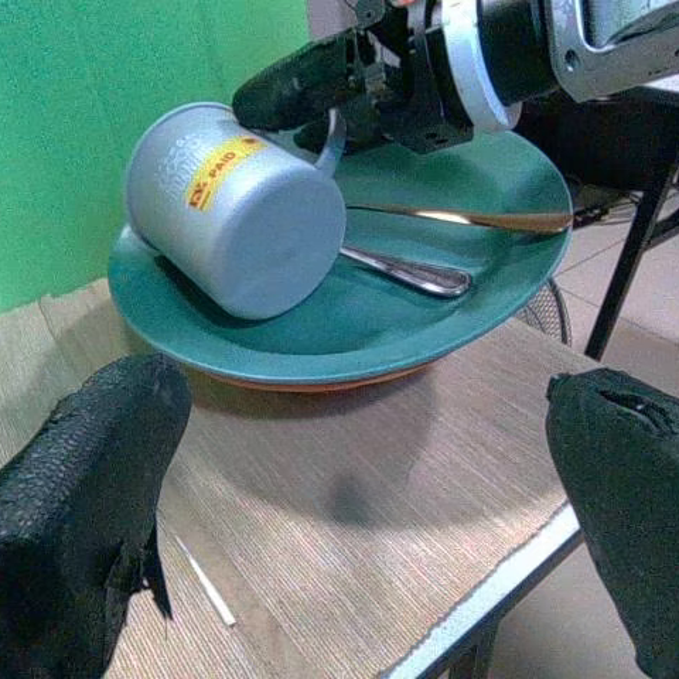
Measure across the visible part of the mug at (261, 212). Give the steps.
Actual span ≈ 10.2 cm
Edges: (126, 204), (346, 217)
Apparent span = √((346 − 126)² + (217 − 204)²) = 220 px
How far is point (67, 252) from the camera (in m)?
0.38
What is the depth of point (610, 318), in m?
0.85
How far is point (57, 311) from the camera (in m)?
0.38
